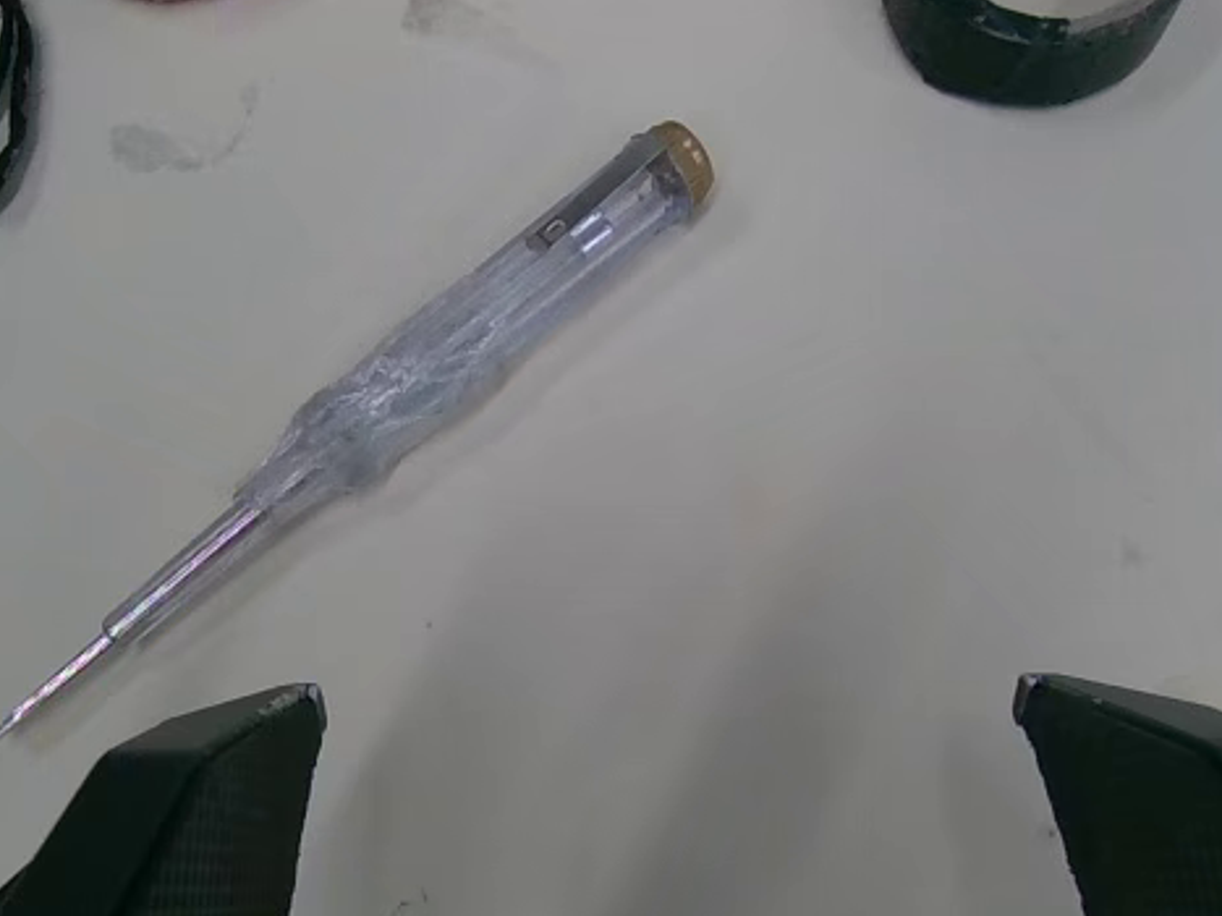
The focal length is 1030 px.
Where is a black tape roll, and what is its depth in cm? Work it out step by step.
Location: (982, 51)
Edges: (901, 45), (1155, 45)
Apparent size = 1155 - 901 = 254 px
Physical size: about 3.7 cm
Depth = focal length * physical size / apparent size = 1030 * 3.7 / 254 = 15.0 cm
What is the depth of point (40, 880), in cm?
6.2
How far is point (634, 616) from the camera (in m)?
0.146
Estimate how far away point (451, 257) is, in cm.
16.9
